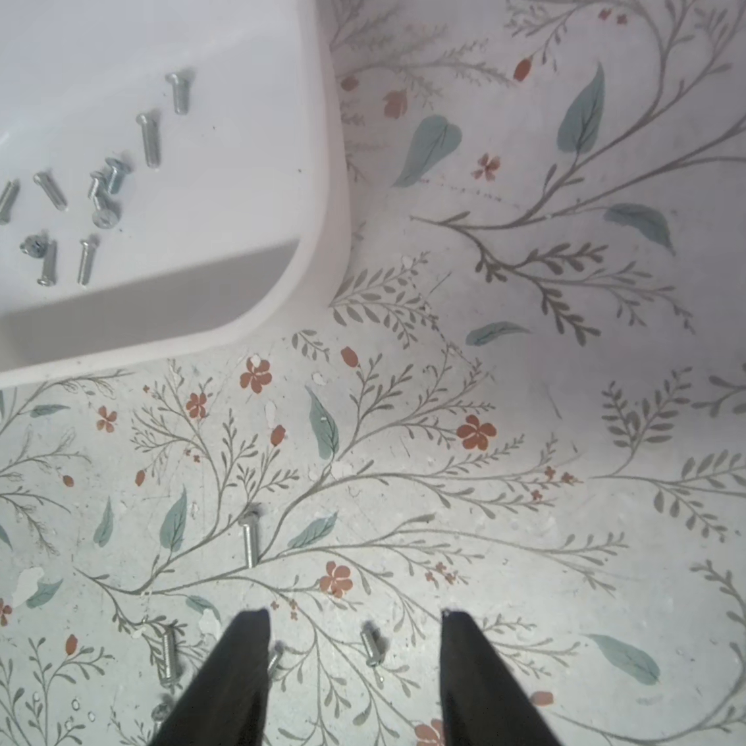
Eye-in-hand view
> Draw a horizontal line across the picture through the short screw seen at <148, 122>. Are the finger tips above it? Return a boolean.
False
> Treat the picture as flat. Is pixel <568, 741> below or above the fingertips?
Below
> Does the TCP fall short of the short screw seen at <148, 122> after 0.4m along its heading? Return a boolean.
False
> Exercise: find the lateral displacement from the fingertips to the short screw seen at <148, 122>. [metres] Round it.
Left: 0.11m
